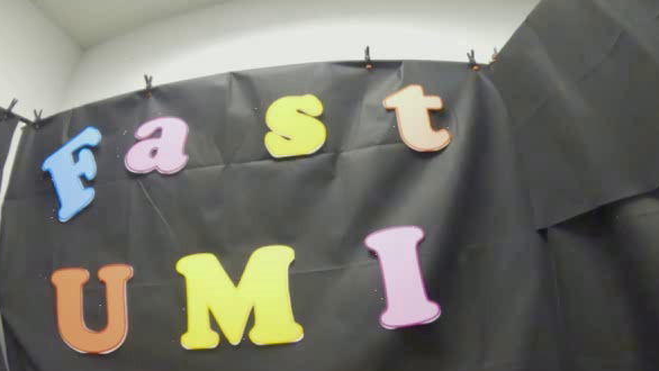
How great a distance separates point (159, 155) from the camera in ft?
3.65

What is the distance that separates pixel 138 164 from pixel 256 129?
418 mm

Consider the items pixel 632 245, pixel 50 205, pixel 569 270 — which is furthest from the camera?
pixel 50 205

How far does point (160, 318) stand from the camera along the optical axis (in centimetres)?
89.1

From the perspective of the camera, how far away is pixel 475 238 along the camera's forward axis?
95.0 centimetres

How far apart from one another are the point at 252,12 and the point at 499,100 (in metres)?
1.26

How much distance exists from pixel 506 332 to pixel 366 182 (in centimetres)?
61.9

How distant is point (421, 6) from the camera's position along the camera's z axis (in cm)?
149.5

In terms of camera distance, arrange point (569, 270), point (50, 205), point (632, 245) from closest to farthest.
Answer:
point (632, 245), point (569, 270), point (50, 205)

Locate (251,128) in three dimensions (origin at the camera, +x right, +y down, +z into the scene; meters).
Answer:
(-0.247, -0.212, 1.133)

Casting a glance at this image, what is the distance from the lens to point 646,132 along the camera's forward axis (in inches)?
19.45

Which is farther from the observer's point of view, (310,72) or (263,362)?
(310,72)

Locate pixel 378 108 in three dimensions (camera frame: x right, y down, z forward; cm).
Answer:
(15.0, -28.4, 113.8)

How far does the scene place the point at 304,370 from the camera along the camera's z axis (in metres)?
0.83

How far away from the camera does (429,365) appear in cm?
81.9

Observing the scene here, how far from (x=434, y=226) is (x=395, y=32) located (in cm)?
98.0

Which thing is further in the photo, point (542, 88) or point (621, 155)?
point (542, 88)

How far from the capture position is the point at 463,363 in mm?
811

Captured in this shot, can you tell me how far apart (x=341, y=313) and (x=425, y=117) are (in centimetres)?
71.2

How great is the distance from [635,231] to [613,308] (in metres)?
0.22

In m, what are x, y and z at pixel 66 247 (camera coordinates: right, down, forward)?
(-0.854, 0.169, 0.933)

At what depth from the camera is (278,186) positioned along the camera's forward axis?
3.429ft

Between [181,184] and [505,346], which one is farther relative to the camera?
[181,184]
